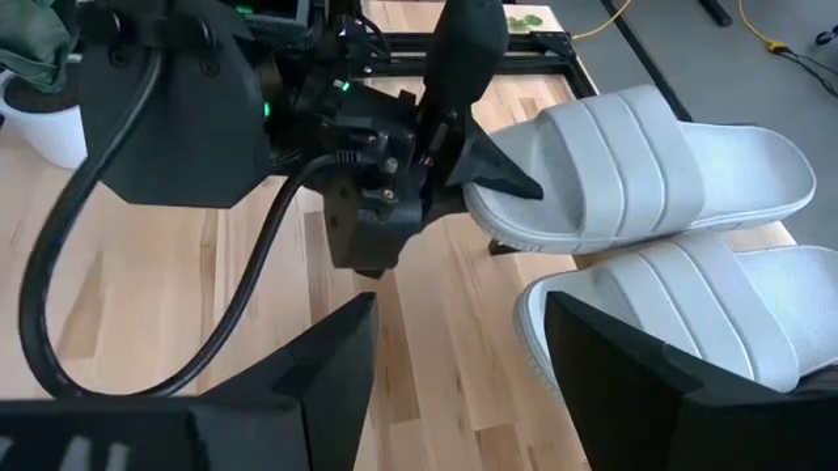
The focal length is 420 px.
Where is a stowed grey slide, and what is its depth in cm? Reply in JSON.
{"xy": [647, 175], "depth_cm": 25.3}
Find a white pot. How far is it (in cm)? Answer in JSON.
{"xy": [50, 130], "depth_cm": 40.1}
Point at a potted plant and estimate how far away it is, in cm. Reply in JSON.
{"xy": [39, 76], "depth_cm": 38.7}
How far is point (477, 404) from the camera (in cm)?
38.4
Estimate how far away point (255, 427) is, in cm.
4.4
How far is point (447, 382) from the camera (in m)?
0.390
